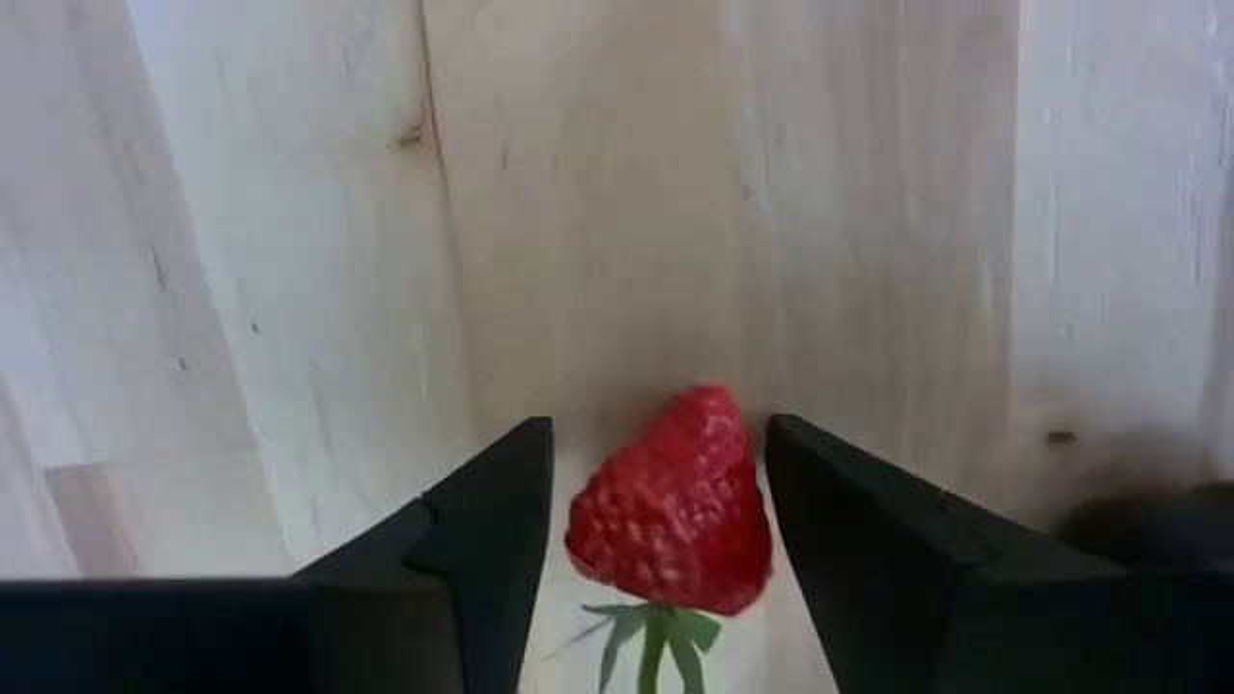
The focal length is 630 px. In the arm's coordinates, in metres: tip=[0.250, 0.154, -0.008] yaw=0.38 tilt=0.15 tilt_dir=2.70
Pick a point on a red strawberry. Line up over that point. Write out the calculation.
Red strawberry: at (670, 533)
Where the gripper would land: (673, 451)
Offset right in the image ≈ 0.000 m
Offset up in the image ≈ -0.003 m
Image right, in the arm's axes = (cos(yaw), sin(yaw)) = (cos(0.38), sin(0.38)) = (0.929, 0.371)
Image up, in the arm's axes = (-sin(yaw), cos(yaw)) = (-0.371, 0.929)
Move = offset right * image right + offset up * image up = 0.000 * (0.929, 0.371) + (-0.003) * (-0.371, 0.929) = (0.001, -0.003) m
New position = tip + move = (0.250, 0.154) + (0.001, -0.003) = (0.251, 0.151) m
Distance to move = sqrt(0.001^2 + (-0.003)^2) = 0.003 m
Already lined up (within 0.02 m)? 0.003 < 0.02, so yes
